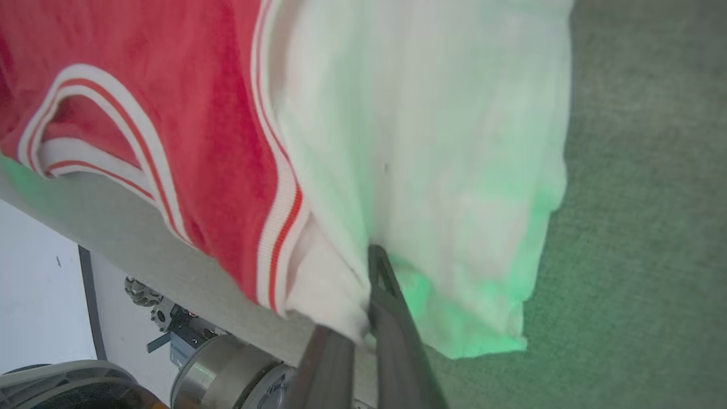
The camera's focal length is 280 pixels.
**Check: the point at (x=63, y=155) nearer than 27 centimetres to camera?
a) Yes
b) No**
a

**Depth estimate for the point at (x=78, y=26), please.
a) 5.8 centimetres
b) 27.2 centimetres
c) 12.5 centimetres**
c

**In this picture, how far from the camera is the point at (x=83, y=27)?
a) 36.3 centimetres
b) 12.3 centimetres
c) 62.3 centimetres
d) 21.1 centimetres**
b

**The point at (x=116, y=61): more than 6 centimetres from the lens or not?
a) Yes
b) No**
a

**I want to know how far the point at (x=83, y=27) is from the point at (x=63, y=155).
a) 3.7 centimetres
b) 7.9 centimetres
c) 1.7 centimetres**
b

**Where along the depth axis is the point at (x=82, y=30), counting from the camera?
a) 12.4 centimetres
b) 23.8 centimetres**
a

